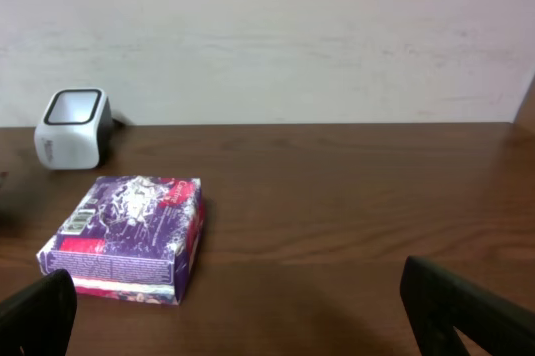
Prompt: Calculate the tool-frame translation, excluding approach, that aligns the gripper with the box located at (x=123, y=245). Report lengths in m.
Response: left by 0.086 m and down by 0.088 m

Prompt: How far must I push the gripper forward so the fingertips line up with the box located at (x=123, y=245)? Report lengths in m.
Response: approx. 0.140 m

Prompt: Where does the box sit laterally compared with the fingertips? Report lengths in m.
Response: left by 0.086 m

